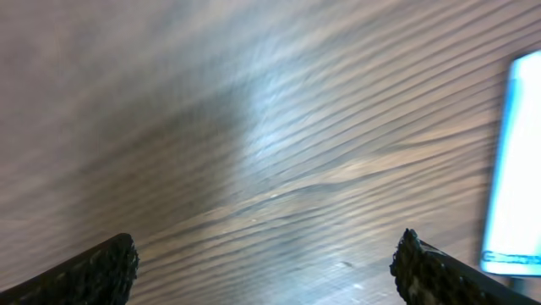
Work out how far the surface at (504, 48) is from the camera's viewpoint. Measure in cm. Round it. I'd say 19cm.
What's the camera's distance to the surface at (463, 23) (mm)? Roughly 183mm.
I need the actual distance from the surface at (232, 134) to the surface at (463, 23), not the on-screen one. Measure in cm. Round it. ~17cm
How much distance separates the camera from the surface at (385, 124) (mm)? Roughly 180mm from the viewpoint.
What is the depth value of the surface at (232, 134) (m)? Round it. Estimated at 0.16m.
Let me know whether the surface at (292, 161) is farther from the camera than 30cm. no
